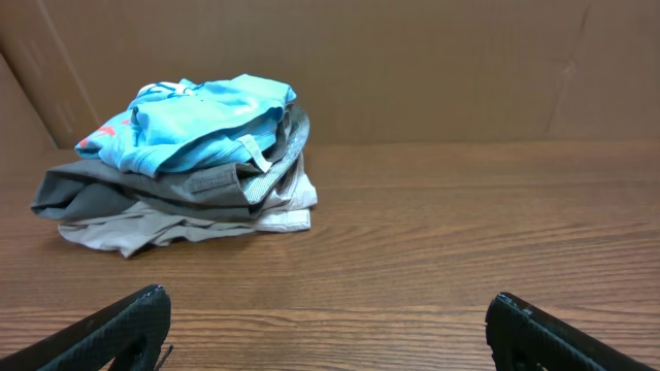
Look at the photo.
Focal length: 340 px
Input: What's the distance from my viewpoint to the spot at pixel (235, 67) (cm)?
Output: 55 cm.
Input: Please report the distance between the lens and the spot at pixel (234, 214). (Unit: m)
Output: 0.36 m.
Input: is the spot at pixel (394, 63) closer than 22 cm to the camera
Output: No.
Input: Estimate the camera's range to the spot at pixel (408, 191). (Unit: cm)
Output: 47 cm.
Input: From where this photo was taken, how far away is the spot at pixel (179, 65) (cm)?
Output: 55 cm.
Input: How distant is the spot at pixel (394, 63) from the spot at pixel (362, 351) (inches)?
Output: 17 in.
